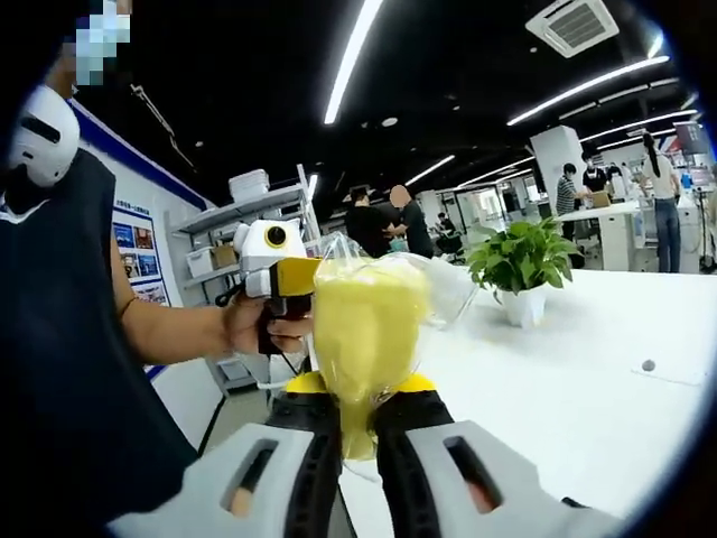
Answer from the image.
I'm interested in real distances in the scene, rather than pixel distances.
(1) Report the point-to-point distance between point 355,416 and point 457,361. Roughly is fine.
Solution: Estimated: 59 cm.
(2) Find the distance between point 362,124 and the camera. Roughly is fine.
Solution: Somewhere near 298 cm.
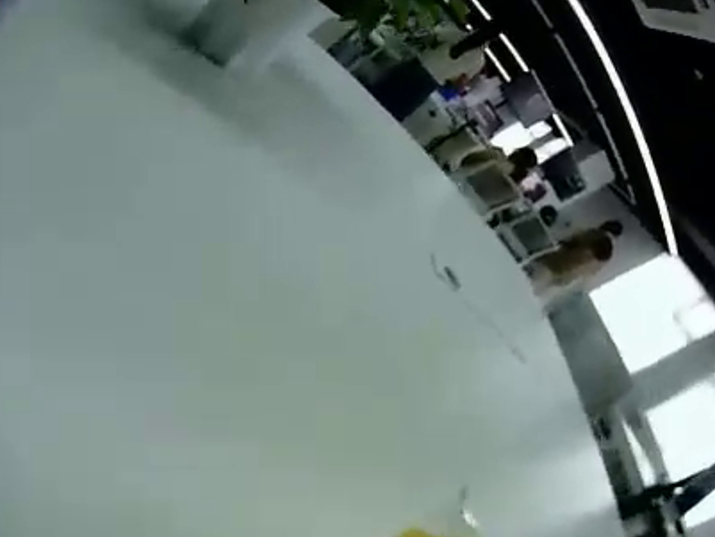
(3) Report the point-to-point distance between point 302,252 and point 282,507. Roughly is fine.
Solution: Estimated: 20 cm.
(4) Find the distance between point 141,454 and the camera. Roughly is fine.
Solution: Somewhere near 13 cm.
